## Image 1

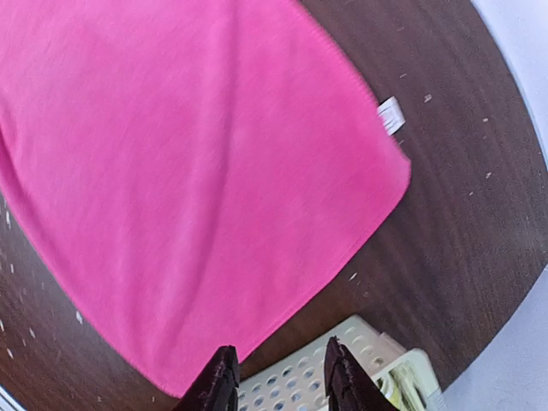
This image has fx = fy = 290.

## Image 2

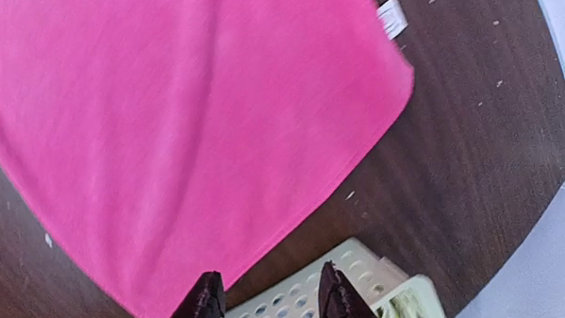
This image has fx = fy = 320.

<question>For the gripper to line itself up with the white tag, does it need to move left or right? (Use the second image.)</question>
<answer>right</answer>
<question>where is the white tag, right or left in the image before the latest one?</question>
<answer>right</answer>
